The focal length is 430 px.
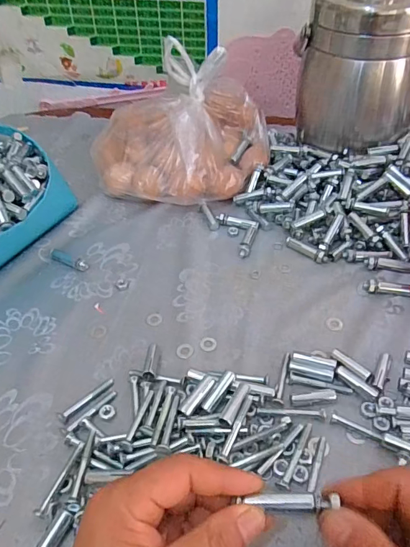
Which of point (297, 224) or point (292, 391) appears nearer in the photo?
point (292, 391)

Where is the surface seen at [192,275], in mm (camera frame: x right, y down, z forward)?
(-15, 2, 496)

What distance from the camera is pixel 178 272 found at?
50.0 cm

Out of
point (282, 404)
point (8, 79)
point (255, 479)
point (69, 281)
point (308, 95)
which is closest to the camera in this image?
point (255, 479)

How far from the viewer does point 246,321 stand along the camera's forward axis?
44.6 cm

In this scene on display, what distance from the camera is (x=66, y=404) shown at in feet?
1.256

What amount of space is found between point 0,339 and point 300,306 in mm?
313

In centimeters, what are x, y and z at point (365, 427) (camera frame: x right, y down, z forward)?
(13.2, 12.6, 35.6)

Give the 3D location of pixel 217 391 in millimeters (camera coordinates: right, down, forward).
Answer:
(11, 101, 371)

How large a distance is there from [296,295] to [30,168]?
0.330 meters

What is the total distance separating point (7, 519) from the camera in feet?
1.046

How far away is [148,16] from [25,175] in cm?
40.8

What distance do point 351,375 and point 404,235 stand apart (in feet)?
0.664

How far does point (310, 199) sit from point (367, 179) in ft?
0.243

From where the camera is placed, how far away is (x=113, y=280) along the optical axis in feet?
1.627

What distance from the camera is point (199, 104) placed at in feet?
1.871

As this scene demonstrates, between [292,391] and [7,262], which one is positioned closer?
[292,391]

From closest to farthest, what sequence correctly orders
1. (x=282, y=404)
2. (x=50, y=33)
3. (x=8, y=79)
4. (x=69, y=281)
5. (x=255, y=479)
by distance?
1. (x=255, y=479)
2. (x=282, y=404)
3. (x=69, y=281)
4. (x=50, y=33)
5. (x=8, y=79)

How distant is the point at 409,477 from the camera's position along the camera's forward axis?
230 mm

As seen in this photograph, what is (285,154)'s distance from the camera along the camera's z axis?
614 millimetres

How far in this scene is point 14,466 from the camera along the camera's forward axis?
34.8 centimetres

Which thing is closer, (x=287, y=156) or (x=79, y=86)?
(x=287, y=156)

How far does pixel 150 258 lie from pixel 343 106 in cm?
32.7
